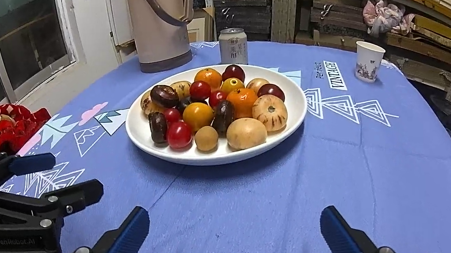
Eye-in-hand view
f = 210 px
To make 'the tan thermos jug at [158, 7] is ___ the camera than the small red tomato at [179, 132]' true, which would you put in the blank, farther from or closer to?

Farther from.

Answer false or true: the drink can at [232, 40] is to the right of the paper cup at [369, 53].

False.

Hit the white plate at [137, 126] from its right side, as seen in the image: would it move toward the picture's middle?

No.

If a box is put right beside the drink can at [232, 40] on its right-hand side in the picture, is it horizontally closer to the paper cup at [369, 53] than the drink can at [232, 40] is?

Yes.

